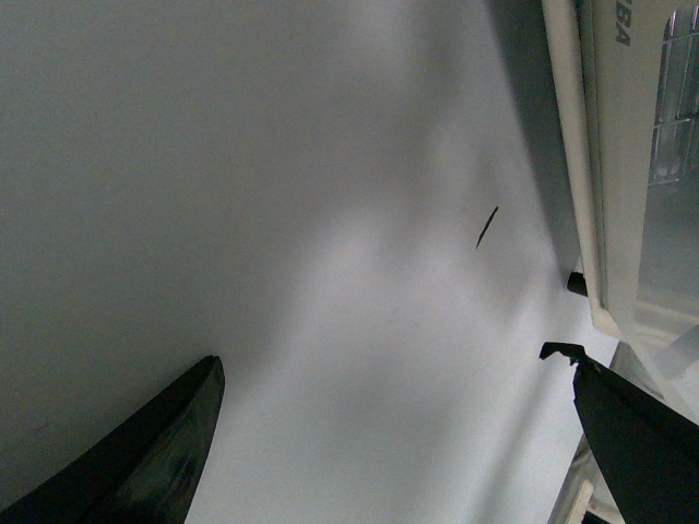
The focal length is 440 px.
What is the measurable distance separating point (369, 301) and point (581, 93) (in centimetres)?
10.8

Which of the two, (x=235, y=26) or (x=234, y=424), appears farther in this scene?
(x=234, y=424)

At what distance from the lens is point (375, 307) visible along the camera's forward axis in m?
0.145

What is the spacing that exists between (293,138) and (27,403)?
2.87 inches

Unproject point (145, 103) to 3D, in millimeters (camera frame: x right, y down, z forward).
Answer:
(-36, -29, 76)

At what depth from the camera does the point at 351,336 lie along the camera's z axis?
0.453ft

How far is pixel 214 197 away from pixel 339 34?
5.0 cm

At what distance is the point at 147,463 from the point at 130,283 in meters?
0.032

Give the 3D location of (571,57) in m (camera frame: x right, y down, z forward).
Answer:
(0.073, -0.069, 0.141)

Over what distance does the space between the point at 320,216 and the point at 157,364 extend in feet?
0.171

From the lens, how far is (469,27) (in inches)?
5.65

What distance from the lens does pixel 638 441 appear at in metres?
0.077

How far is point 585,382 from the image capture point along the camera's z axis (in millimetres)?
92

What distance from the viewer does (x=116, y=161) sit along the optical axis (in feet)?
0.244

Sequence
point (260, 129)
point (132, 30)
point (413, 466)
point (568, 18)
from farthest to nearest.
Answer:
point (413, 466), point (568, 18), point (260, 129), point (132, 30)

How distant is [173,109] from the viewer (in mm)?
80

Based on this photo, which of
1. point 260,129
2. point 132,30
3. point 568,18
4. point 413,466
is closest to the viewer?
point 132,30

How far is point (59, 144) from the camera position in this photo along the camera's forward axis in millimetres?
68

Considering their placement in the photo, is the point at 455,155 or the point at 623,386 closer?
the point at 623,386

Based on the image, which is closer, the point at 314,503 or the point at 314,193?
the point at 314,193

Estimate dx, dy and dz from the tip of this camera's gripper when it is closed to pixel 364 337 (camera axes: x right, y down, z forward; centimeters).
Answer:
(-0.4, 0.2, 4.2)

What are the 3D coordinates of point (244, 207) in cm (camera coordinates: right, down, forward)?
(-2.3, -1.3, 9.6)

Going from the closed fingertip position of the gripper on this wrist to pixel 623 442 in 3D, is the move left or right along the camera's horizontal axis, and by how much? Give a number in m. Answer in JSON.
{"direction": "right", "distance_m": 0.042}

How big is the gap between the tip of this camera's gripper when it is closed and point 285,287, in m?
0.031

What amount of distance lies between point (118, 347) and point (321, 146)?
0.210 feet

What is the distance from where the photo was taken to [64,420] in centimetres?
7.9

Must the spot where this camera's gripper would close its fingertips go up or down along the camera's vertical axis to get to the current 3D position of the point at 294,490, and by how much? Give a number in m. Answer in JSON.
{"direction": "down", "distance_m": 0.047}
